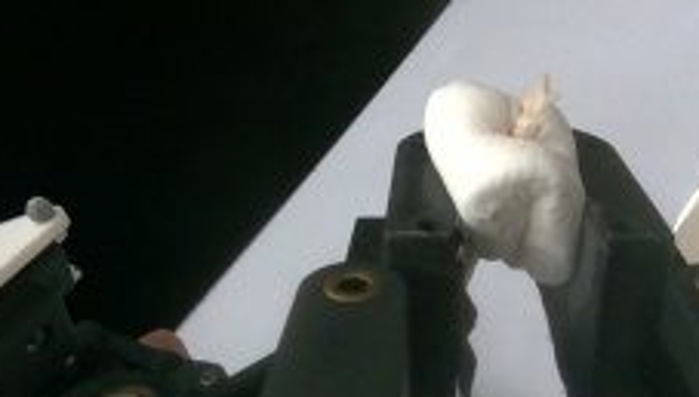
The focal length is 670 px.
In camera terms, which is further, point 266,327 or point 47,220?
point 266,327

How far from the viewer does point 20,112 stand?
1.015 metres

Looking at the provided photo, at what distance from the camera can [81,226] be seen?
1088 mm

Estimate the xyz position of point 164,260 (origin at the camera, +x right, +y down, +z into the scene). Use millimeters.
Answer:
(-299, 99, 1154)

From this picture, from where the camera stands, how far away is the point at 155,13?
3.385 ft

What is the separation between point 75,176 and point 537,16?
0.836 metres

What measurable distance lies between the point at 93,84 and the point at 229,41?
208mm

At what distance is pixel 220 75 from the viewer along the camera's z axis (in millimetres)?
1086

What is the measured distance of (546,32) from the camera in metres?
0.406

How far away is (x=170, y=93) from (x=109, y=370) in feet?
2.959

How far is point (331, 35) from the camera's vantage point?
3.715 ft

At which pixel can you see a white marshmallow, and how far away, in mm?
(506,176), 80 mm

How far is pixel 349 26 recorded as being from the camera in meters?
1.140

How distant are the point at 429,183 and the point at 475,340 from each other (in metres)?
0.228

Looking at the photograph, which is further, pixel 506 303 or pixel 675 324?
pixel 506 303

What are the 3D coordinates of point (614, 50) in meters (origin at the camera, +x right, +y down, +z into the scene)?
(0.145, -0.081, 0.348)

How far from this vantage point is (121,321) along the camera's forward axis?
3.818 feet

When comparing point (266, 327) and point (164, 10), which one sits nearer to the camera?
point (266, 327)
